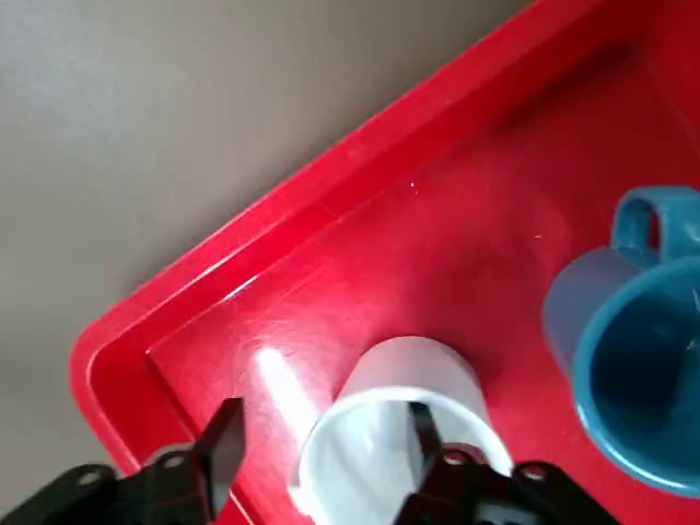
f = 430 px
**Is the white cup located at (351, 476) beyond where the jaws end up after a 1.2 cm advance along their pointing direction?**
yes

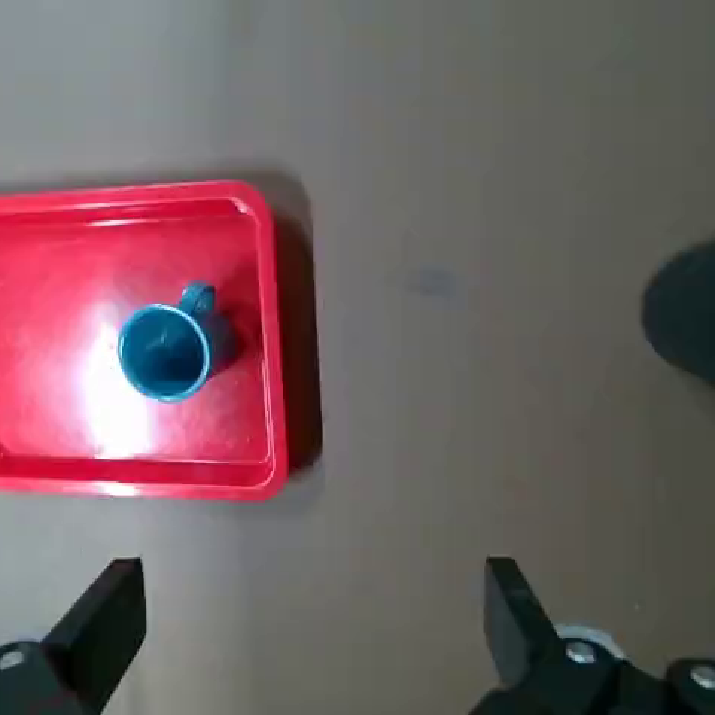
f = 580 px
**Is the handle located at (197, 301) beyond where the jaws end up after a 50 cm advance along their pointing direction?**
no

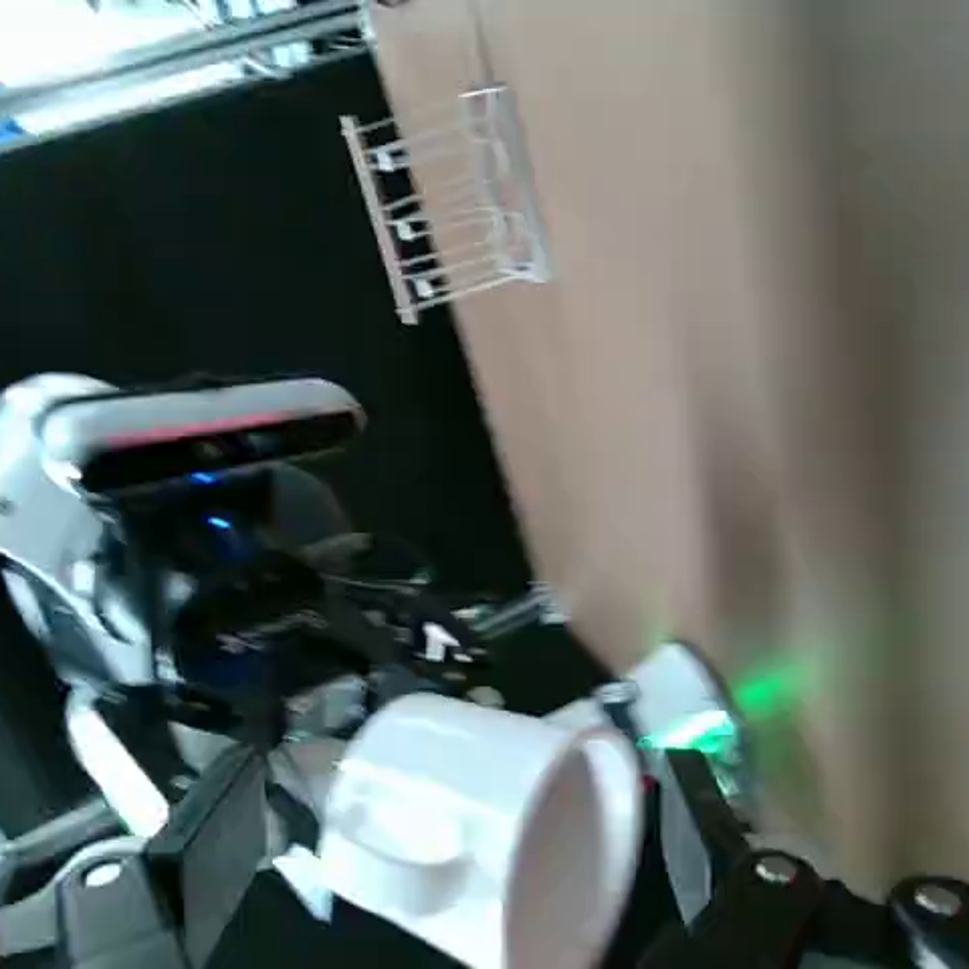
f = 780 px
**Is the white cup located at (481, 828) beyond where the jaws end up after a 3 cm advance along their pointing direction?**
no

